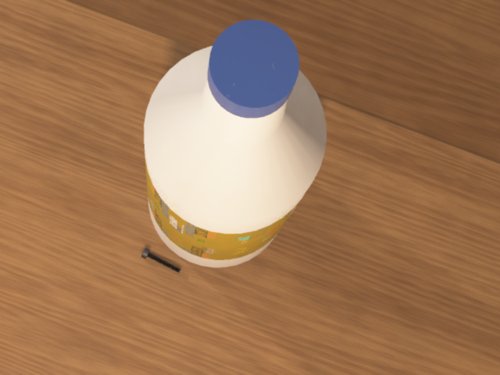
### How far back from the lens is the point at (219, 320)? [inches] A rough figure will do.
29in

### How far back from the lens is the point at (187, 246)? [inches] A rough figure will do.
27in

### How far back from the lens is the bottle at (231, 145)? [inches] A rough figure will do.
20in

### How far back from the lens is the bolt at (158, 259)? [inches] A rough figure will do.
29in

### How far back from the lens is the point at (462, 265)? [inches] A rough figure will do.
29in

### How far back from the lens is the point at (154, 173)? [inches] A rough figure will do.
22in

